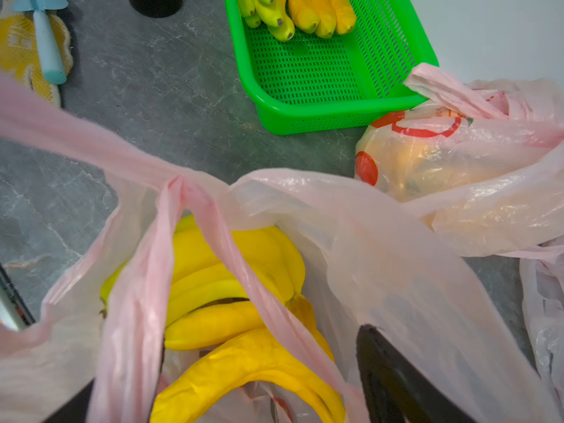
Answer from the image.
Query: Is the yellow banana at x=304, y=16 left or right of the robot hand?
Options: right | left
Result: right
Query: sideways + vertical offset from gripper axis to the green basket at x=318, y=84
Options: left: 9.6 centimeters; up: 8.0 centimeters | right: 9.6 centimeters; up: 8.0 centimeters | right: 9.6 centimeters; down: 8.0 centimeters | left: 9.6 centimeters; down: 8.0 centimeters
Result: right: 9.6 centimeters; up: 8.0 centimeters
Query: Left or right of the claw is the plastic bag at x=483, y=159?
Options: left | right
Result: right
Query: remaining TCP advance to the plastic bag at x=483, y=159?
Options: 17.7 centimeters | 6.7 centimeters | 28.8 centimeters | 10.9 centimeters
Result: 17.7 centimeters
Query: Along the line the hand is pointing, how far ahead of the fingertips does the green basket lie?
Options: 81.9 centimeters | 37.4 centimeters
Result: 37.4 centimeters
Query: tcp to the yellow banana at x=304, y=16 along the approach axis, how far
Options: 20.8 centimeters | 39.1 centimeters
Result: 39.1 centimeters
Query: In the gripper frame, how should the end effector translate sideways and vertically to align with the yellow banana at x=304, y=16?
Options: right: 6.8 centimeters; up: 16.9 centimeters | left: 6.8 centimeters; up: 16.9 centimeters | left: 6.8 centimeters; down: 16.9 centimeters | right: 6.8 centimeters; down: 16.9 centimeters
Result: right: 6.8 centimeters; up: 16.9 centimeters
